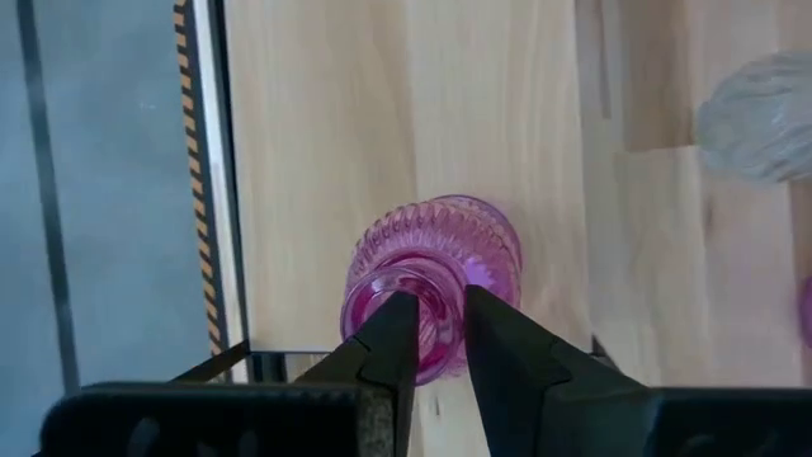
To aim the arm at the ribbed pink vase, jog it 0cm to the left and 1cm up.
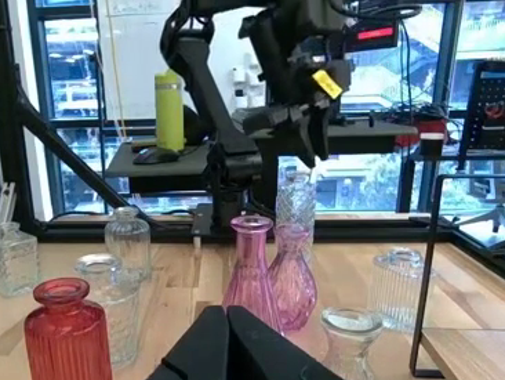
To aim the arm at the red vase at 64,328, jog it 9cm to the left and 9cm down.
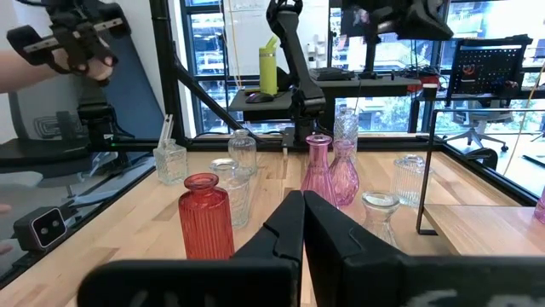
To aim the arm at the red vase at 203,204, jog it 9cm to the left and 9cm down.
